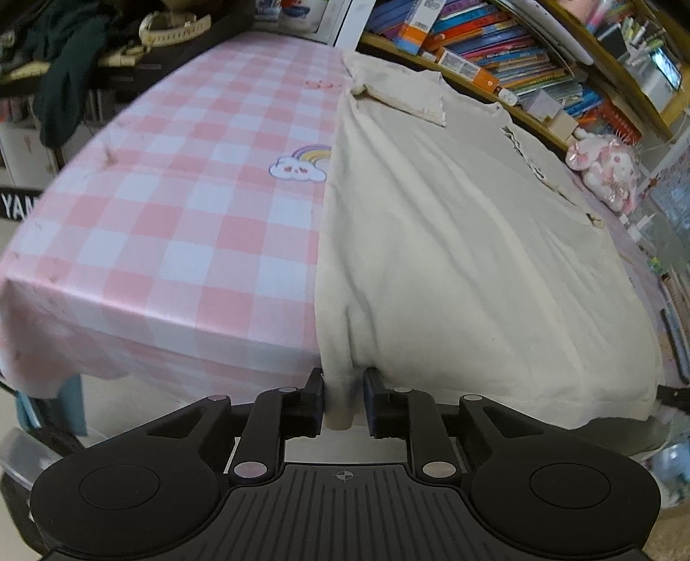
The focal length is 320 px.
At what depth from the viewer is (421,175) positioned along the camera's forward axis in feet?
0.881

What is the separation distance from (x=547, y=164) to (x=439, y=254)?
48.8cm

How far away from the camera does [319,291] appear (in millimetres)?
163

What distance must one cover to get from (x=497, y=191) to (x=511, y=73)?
0.519 meters

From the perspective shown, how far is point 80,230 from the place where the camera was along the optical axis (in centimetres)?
13.6

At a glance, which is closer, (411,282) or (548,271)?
(411,282)

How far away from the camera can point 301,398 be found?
10.2 centimetres

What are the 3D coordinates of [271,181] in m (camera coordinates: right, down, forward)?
(-0.051, -0.079, 0.205)

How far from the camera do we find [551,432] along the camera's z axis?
0.219 ft

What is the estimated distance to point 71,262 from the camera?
0.410ft

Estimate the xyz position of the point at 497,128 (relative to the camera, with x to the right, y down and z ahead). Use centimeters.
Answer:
(28.2, -31.6, 49.5)

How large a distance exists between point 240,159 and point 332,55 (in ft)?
1.284

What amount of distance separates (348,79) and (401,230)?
306mm

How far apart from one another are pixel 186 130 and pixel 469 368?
267 millimetres

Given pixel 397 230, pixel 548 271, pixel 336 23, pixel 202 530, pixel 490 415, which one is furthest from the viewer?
pixel 336 23

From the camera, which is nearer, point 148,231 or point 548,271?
point 148,231

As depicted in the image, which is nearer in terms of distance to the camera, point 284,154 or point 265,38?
point 284,154

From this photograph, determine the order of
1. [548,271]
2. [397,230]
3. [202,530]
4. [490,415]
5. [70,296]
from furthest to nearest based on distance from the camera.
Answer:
1. [548,271]
2. [397,230]
3. [70,296]
4. [490,415]
5. [202,530]

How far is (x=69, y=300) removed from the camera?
119 millimetres

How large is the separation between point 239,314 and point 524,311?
0.202 m

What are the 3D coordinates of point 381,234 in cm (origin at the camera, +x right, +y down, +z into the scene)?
(2.3, -4.1, 20.7)

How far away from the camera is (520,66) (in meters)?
0.528

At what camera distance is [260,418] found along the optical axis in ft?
0.269
